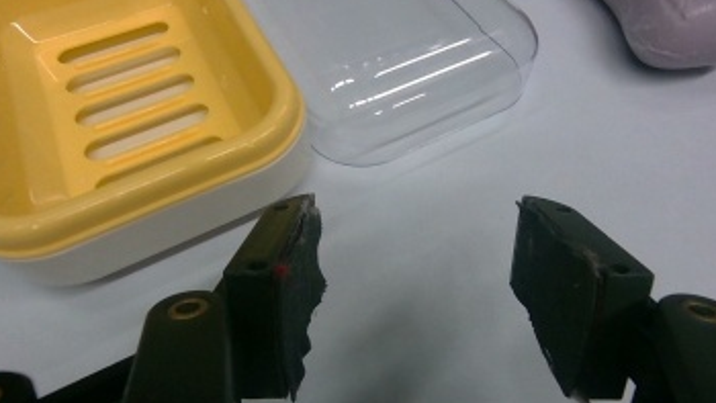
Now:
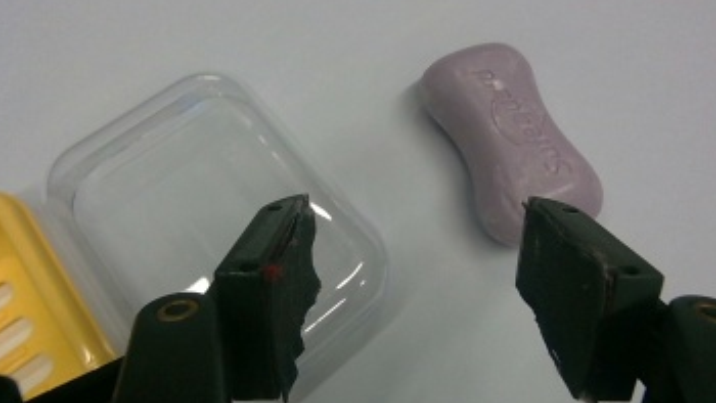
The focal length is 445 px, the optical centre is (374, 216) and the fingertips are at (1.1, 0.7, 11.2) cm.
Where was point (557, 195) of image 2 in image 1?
[715, 10]
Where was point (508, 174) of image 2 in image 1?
out of view
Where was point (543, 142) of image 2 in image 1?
out of view
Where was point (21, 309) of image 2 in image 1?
[188, 68]
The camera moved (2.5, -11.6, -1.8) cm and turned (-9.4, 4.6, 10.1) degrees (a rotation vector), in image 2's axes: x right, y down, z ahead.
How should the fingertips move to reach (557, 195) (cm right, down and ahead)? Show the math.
Match in image 1: (715, 10)
Lens distortion: small
With the camera's turn undone = (715, 10) rotated by (9.4, -4.6, -10.1) degrees = (645, -130)
Shift in y = -130 - 195 = -325 px
Pixels from centre = -130 - 216 = -346 px
Depth = (focal length * move down - pixels from centre * move ahead) / shift = (445 * (-11.6) - (-346) * (-1.8)) / (-325) = (-5162 - 622.8) / (-325) = -5784.8 / (-325) = 17.8 cm
Right of the camera = (x - centre x) * depth / focal length = (557 - 374) * 17.8 / 445 = 7.3 cm
Down from the camera = (y - centre y) * depth / focal length = (195 - 216) * 17.8 / 445 = -0.8 cm
From the fingertips = (right, down, depth) - fingertips = (7.3, -0.8, 17.8) - (1.1, 0.7, 11.2) = (6.2, -1.5, 6.6) cm
Between the fingers? no
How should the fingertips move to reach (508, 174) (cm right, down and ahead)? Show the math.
Match in image 1: out of view, so can't triangulate
Depth ~ 17.0 cm
Right of the camera = (x - centre x) * depth / focal length = (508 - 374) * 17.0 / 445 = 5.1 cm
Down from the camera = (y - centre y) * depth / focal length = (174 - 216) * 17.0 / 445 = -1.6 cm
From the fingertips = (right, down, depth) - fingertips = (5.1, -1.6, 17.0) - (1.1, 0.7, 11.2) = (4.0, -2.3, 5.8) cm
Between the fingers? no
